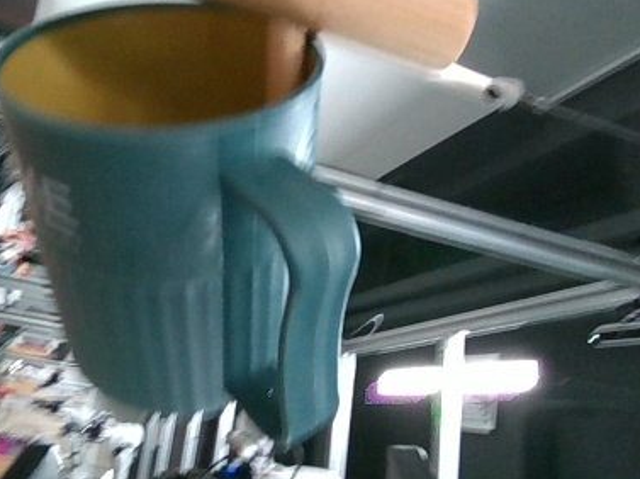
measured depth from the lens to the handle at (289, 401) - 15.7 cm
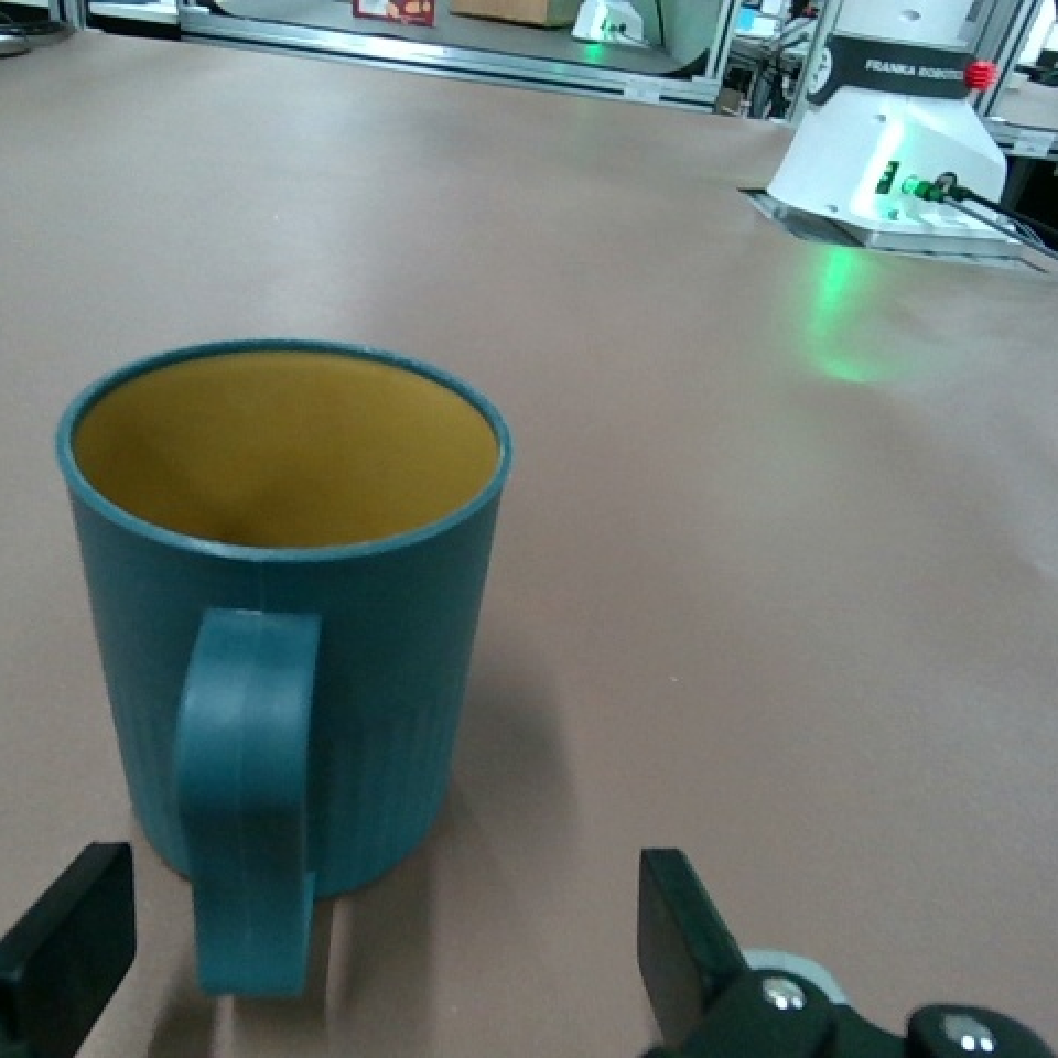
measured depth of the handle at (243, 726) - 11.9 cm
